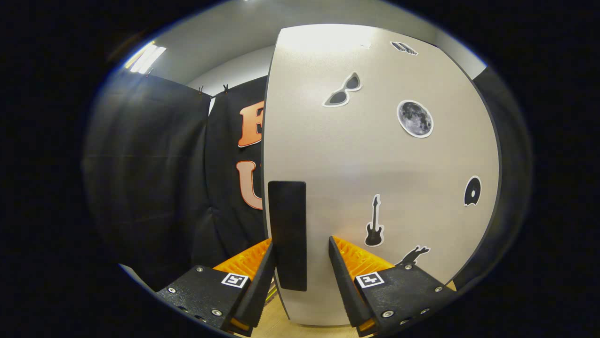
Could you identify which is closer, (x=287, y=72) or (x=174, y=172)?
(x=287, y=72)

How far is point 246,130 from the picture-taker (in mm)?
803

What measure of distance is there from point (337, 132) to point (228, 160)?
32.85 inches

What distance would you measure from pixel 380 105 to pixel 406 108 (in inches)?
1.18

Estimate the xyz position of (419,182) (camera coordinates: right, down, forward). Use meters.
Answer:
(0.115, 0.014, 0.115)

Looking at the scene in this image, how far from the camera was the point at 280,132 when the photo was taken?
0.149 metres

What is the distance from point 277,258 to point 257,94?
0.949 metres

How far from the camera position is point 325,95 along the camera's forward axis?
13.9cm

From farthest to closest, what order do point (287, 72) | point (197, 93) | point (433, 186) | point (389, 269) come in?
1. point (197, 93)
2. point (287, 72)
3. point (433, 186)
4. point (389, 269)

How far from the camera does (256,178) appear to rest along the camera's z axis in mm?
756

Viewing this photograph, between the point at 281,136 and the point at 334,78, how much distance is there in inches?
3.72

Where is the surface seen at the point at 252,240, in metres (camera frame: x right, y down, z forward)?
(-0.277, 0.467, 0.768)

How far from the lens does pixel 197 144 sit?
34.50 inches

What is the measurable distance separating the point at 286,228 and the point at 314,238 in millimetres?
38

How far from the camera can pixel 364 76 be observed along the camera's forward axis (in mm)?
128

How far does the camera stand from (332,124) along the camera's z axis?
0.137m

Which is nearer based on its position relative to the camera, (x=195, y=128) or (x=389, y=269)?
(x=389, y=269)

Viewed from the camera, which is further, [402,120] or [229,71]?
[229,71]

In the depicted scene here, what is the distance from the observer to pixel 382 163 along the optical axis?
12.6 centimetres

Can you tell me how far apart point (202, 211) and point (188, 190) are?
0.590 feet

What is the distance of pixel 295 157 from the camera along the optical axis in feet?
0.474

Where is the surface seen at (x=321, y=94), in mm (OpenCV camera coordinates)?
(21, -87, 140)

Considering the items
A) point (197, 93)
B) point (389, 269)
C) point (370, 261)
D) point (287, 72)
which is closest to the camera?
point (389, 269)
